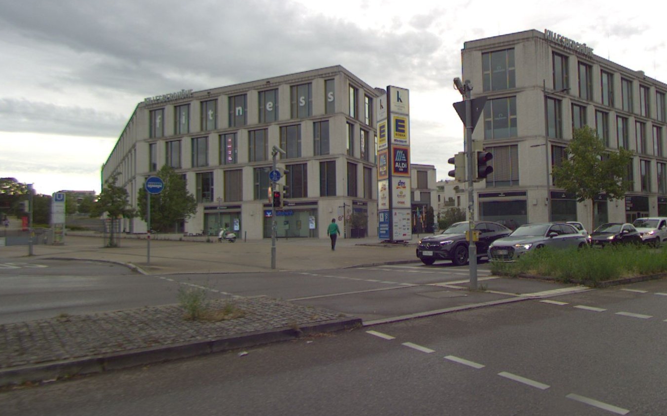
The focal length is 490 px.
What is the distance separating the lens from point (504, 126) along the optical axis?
39.5 meters

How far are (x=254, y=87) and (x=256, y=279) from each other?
44171 mm

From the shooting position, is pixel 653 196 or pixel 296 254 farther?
pixel 653 196

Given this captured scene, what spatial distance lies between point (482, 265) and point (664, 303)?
6770 mm

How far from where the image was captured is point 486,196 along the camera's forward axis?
39924mm

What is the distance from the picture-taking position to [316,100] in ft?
160

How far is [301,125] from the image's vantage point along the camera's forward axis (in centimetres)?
4991

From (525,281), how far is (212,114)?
5147 centimetres

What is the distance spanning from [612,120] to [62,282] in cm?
4817

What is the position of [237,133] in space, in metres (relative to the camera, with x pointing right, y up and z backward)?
(-10.32, 7.91, -54.19)

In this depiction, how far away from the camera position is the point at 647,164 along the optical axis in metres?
49.7

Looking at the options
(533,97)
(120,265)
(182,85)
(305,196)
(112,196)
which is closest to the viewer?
(120,265)

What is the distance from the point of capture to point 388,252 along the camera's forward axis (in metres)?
21.0

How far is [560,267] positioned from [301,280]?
6.05 m

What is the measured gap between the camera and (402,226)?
3035 centimetres

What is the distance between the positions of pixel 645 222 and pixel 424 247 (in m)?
17.9

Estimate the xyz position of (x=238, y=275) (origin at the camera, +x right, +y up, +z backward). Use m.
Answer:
(-2.38, -1.63, -12.67)

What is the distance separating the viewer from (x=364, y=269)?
45.7ft

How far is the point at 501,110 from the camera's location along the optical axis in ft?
152

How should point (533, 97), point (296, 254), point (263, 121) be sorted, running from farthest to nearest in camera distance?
point (263, 121) > point (533, 97) > point (296, 254)

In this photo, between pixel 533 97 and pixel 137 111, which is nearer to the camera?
pixel 533 97

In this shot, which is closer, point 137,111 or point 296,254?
point 296,254

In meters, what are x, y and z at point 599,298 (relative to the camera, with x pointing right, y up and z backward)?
(4.63, -1.52, -8.04)
